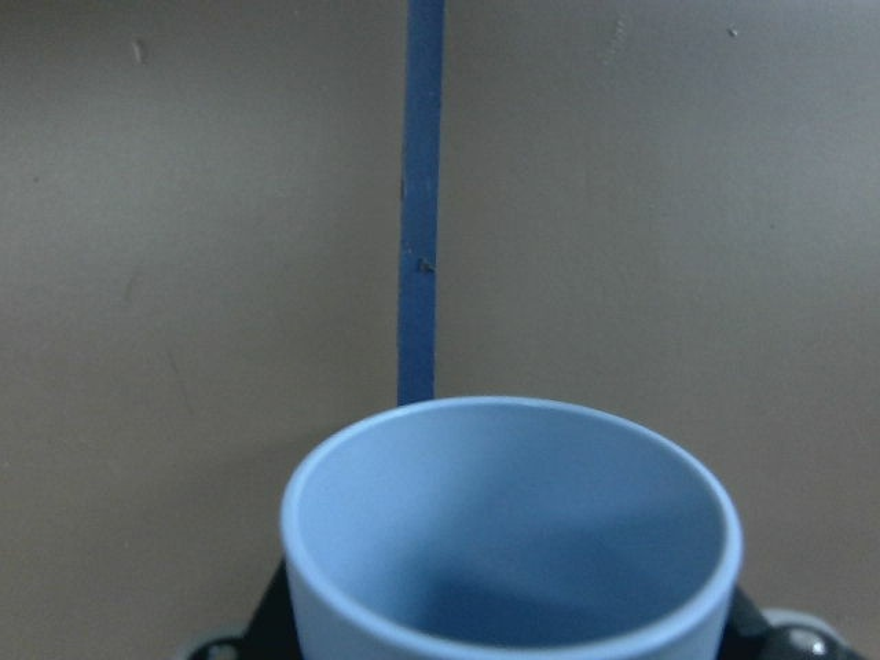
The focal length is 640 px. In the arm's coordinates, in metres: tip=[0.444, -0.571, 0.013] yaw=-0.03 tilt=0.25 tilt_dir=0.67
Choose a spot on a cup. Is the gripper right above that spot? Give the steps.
Cup: pixel (472, 528)
Going straight down, the gripper lands at: (490, 562)
Error right in the image ≈ -0.007 m
Error up in the image ≈ 0.011 m
Image right, in the arm's axes = (cos(yaw), sin(yaw)) = (cos(-0.03), sin(-0.03)) = (1.000, -0.030)
Image up, in the arm's axes = (-sin(yaw), cos(yaw)) = (0.030, 1.000)
Move = error right × image right + error up × image up = -0.007 × (1.000, -0.030) + 0.011 × (0.030, 1.000) = (-0.007, 0.011) m
New position = tip + move = (0.444, -0.571) + (-0.007, 0.011) = (0.437, -0.560) m
Length of the move = √((-0.007)² + 0.011²) = 0.013 m
Lined up (within 0.02 m)? 0.013 < 0.02, so yes
